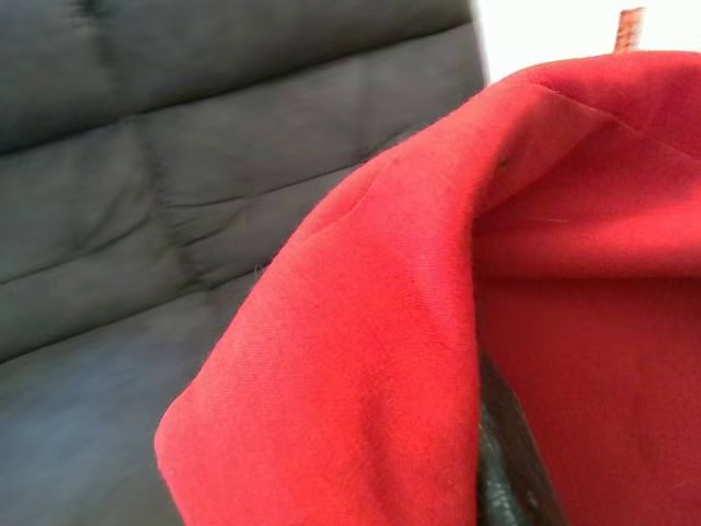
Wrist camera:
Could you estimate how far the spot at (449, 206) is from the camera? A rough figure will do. Roughly 64mm
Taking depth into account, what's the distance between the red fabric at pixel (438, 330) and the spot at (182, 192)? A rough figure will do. Roughly 835mm
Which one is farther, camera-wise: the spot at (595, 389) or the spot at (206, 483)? The spot at (595, 389)
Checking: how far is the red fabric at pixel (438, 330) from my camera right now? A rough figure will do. Roughly 61mm
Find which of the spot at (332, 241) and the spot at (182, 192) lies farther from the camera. The spot at (182, 192)
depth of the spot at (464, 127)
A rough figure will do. Roughly 71mm
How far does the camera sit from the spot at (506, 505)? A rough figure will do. Roughly 55mm
